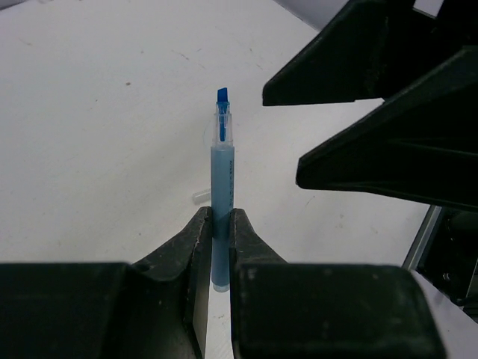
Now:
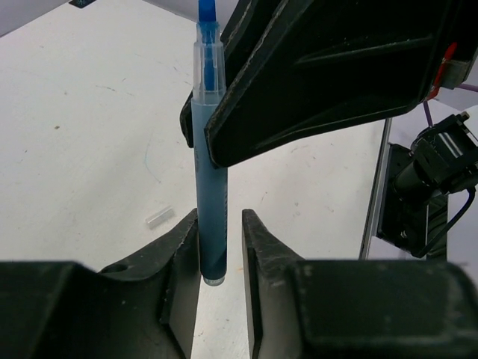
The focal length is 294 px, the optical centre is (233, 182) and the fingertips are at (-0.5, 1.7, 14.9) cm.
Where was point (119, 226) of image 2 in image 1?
[167, 194]
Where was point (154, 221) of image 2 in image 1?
[201, 196]
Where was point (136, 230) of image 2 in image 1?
[181, 202]
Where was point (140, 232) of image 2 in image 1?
[184, 205]
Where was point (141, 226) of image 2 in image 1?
[187, 199]
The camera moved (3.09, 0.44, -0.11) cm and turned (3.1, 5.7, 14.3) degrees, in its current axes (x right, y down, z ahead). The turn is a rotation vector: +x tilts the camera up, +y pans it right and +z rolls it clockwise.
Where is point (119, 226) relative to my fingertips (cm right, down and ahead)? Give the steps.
Same point in image 1: (167, 194)
Lens distortion: small
Corrected for the turn = (167, 194) rotated by (-3.1, -5.7, -14.3) degrees = (143, 231)
Disparity in x = 143 - 119 = 24 px
Pixels from centre = 143 - 233 = -90 px
Depth = (focal length × move right - pixels from centre × move ahead) / disparity = (294 × 3.09 - (-90) × (-0.11)) / 24 = (908.46 - 9.9) / 24 = 898.56 / 24 = 37.4 cm
Right of the camera = (x - centre x) × depth / focal length = (119 - 233) × 37.4 / 294 = -14.5 cm
Down from the camera = (y - centre y) × depth / focal length = (226 - 182) × 37.4 / 294 = 5.6 cm
Offset = (right, down, depth) - fingertips = (-14.5, 5.6, 37.4) - (-0.5, 1.7, 14.9) = (-14.0, 3.9, 22.5) cm
Between the fingers? no
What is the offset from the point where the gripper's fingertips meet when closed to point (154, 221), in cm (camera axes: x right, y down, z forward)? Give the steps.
Same point in image 1: (201, 196)
Lens distortion: small
Corrected for the turn = (201, 196) rotated by (-3.1, -5.7, -14.3) degrees = (178, 224)
Disparity in x = 178 - 154 = 24 px
Pixels from centre = 178 - 233 = -55 px
Depth = (focal length × move right - pixels from centre × move ahead) / disparity = (294 × 3.09 - (-55) × (-0.11)) / 24 = (908.46 - 6.05) / 24 = 902.41 / 24 = 37.6 cm
Right of the camera = (x - centre x) × depth / focal length = (154 - 233) × 37.6 / 294 = -10.1 cm
Down from the camera = (y - centre y) × depth / focal length = (221 - 182) × 37.6 / 294 = 5.0 cm
Offset = (right, down, depth) - fingertips = (-10.1, 5.0, 37.6) - (-0.5, 1.7, 14.9) = (-9.6, 3.3, 22.7) cm
Between the fingers? no
